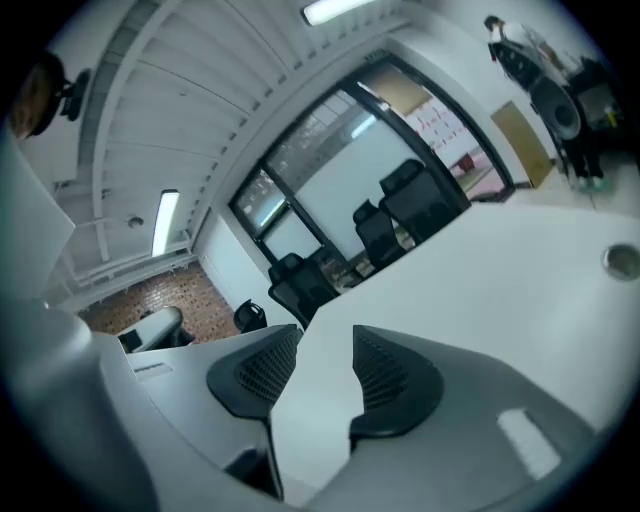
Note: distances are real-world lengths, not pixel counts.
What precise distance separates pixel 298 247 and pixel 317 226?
418 millimetres

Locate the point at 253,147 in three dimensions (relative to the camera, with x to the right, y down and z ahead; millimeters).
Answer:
(-918, -1420, 1686)

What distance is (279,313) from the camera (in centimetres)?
217.8

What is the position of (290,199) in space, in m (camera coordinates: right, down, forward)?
(-0.420, -0.720, 1.942)

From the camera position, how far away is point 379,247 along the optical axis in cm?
144.8

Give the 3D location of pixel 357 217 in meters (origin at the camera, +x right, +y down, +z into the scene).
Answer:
(0.386, -0.383, 1.582)

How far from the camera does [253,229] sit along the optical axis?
2298mm

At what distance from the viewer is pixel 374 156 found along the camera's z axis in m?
1.54

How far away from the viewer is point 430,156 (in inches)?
51.63

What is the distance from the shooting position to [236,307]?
8.249ft

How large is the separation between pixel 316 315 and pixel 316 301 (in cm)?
61.5

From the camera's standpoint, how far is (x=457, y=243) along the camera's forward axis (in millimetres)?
322

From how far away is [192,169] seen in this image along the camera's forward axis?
1.47 meters

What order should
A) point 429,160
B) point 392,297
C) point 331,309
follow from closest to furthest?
point 392,297
point 331,309
point 429,160

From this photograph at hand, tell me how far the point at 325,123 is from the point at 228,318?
3509 millimetres

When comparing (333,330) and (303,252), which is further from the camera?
(303,252)

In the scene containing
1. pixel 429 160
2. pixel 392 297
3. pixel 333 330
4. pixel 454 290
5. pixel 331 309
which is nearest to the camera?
pixel 454 290

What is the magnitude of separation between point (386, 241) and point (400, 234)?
0.41 metres

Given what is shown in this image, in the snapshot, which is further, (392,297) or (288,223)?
(288,223)

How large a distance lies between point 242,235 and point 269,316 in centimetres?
136.8

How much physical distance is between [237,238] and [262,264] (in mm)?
545

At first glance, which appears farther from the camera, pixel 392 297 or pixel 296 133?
pixel 296 133

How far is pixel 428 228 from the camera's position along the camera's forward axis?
0.95 metres
